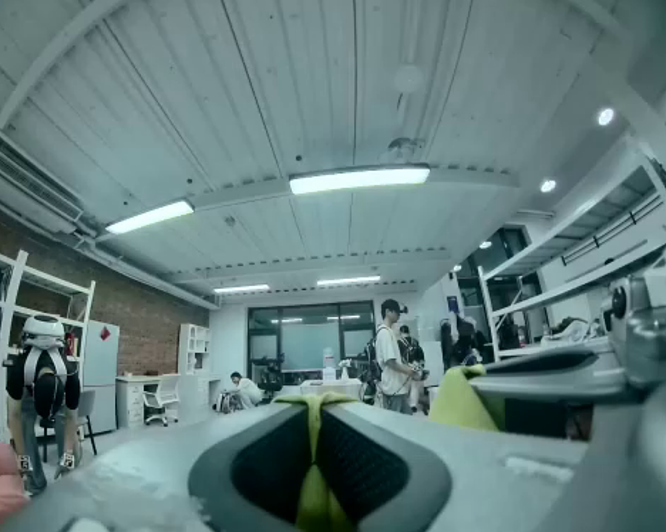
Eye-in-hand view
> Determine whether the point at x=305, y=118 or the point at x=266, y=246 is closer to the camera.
the point at x=305, y=118
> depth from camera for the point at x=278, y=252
approx. 10.9 feet
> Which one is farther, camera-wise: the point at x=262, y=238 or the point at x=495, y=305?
the point at x=495, y=305
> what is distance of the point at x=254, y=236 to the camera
approx. 9.3 feet
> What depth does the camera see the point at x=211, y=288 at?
approx. 13.8 feet
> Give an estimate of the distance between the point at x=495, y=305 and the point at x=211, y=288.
approx. 23.5 feet
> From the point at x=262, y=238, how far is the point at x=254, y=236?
approx. 0.4 feet
